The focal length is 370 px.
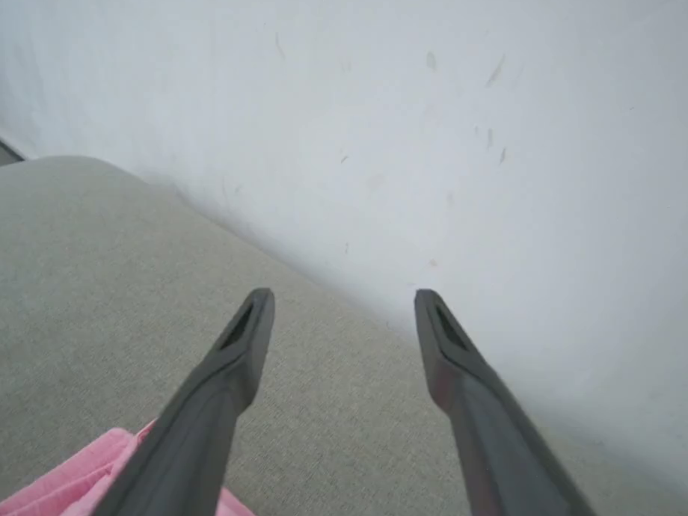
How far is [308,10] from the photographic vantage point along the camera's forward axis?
1.254ft

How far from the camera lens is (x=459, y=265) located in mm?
443

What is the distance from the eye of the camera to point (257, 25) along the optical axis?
427 mm

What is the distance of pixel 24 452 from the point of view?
24.4cm

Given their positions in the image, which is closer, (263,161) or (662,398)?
(662,398)

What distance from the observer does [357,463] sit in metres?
0.28

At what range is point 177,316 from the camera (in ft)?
1.16

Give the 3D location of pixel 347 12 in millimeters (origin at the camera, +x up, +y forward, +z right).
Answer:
(248, 364, 3)

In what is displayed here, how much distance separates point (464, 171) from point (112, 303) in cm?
37.6

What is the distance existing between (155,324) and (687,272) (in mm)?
486

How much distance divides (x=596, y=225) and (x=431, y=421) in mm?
239

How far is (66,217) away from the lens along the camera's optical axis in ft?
1.44

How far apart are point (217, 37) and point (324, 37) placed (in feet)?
0.58

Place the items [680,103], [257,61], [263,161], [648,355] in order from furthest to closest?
[263,161], [257,61], [648,355], [680,103]

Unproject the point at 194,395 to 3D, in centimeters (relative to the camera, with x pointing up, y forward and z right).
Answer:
(-2.6, 7.1, -2.8)

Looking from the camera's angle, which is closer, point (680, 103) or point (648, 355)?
point (680, 103)

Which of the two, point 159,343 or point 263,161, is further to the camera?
point 263,161

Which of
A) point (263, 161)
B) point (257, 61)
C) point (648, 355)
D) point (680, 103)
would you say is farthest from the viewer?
point (263, 161)

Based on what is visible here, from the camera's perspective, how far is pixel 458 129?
369 millimetres

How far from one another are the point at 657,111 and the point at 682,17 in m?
0.07

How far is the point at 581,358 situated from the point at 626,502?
0.15 metres

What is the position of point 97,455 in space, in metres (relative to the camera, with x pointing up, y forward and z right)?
(-0.127, 0.232, -0.158)

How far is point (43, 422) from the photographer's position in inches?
10.24
